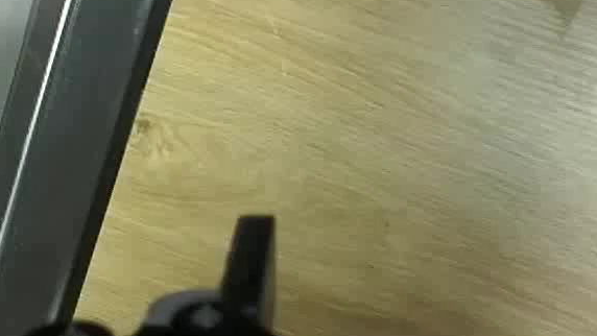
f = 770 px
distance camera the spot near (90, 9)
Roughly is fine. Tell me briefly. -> Around 0.48 meters.
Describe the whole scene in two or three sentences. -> A light brown, wood-grained surface fills most of the view. A long, dark, straight-edged item with a pale shiny line runs along the left side. Blurry black parts of the gripper stick up from the bottom edge.
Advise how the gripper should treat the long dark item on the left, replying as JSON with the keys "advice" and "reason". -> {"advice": "Move slowly near it and avoid knocking against its edge.", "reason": "It looks hard and rigid, and only part of it is in view."}
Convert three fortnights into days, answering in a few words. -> 42 days
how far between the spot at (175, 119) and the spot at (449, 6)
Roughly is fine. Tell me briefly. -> About 0.17 meters.
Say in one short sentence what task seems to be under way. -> No clear task can be seen, as the gripper is just over a wood-grained surface and isn't visibly holding anything.
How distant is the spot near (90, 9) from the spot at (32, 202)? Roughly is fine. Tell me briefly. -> 0.13 meters or so.
